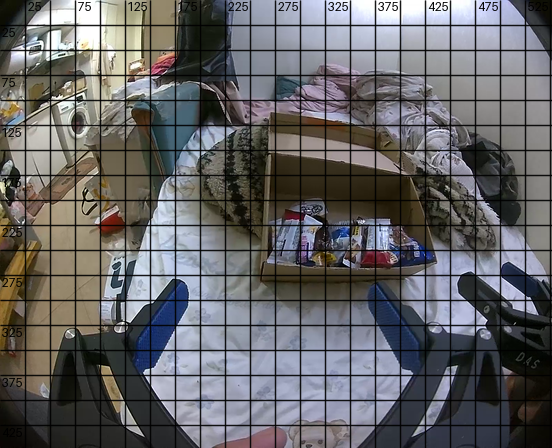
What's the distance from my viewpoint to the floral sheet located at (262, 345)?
24.5 cm
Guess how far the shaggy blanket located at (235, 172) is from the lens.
38.8 cm
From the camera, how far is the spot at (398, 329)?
7.2 cm
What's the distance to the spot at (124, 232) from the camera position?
91.2 cm
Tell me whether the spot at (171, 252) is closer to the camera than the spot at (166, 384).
No
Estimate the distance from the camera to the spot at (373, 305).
10.2 cm
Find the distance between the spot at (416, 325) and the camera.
6.6 cm
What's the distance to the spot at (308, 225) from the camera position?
30.9 cm
